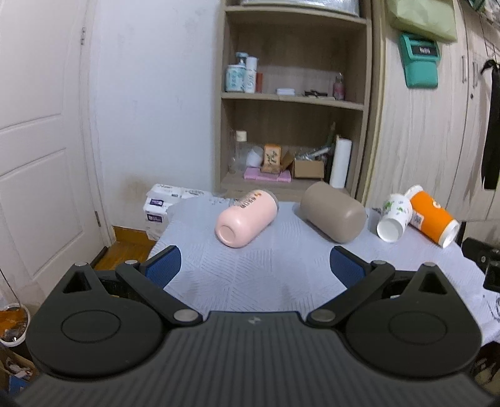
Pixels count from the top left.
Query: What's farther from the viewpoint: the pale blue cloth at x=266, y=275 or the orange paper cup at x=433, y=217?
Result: orange paper cup
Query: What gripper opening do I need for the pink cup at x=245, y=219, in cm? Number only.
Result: 6
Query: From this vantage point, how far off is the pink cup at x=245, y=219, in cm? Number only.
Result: 34
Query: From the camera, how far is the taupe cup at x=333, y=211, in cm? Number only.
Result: 36
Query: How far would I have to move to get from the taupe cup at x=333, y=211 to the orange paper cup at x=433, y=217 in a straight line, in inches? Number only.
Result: 9
